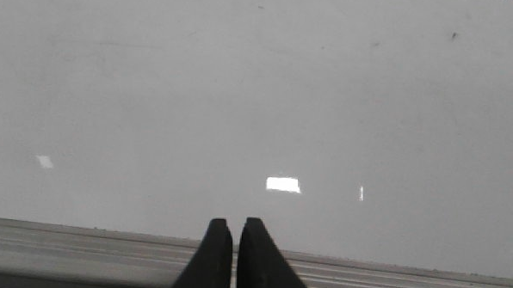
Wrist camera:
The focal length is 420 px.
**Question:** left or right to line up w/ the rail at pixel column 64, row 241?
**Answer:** left

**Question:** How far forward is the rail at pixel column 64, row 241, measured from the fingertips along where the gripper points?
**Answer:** 4.4 cm

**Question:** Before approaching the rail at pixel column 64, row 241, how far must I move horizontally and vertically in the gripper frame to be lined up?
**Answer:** left by 6.6 cm, then down by 2.8 cm

